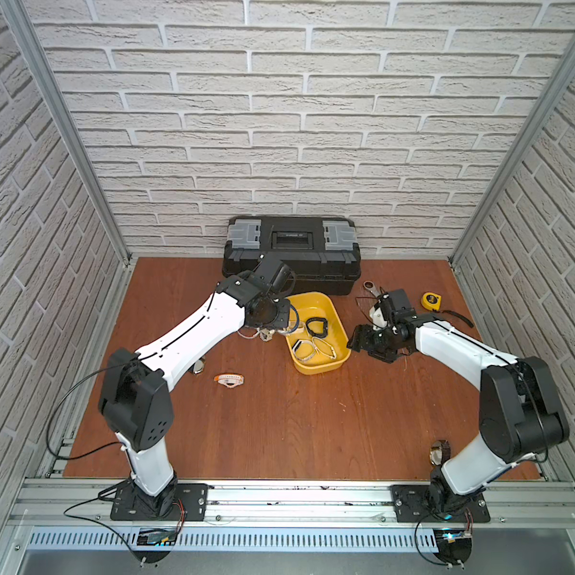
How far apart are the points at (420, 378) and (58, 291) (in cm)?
98.6
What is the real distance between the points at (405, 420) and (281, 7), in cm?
97.6
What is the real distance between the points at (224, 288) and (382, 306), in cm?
38.1
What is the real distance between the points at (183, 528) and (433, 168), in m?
1.112
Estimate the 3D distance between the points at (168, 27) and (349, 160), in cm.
54.1
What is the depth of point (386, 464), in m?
0.819
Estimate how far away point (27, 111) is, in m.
0.772
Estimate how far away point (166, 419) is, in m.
0.496
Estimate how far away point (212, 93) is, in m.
0.851
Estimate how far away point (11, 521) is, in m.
0.742
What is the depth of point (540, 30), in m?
0.751
